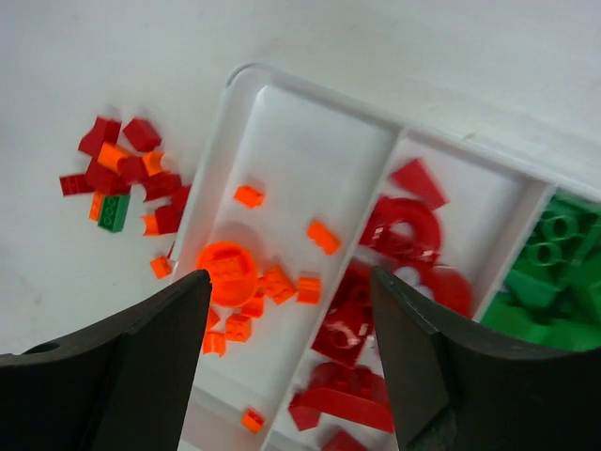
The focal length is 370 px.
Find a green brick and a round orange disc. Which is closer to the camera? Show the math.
Green brick: pixel (114, 210), depth ≈ 28.6 cm
Round orange disc: pixel (230, 265), depth ≈ 25.1 cm
Depths: 25.1 < 28.6
Closer: round orange disc
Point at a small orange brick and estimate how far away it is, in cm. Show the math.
Location: (310, 286)
Opposite edges: (308, 303), (310, 277)
Size in pixels = √((310 − 308)² + (303 − 277)²) = 26 px
True size ≈ 1.9 cm
Depth = focal length × true size ÷ size in pixels = 370 × 1.9 ÷ 26 = 27.0 cm
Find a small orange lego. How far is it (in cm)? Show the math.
Location: (254, 422)
Opposite edges: (244, 413), (261, 428)
Size in pixels = √((261 − 244)² + (428 − 413)²) = 23 px
True size ≈ 1.8 cm
Depth = focal length × true size ÷ size in pixels = 370 × 1.8 ÷ 23 = 29.0 cm
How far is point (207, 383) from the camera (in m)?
0.300
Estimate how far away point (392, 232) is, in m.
0.226
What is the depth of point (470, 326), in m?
0.085
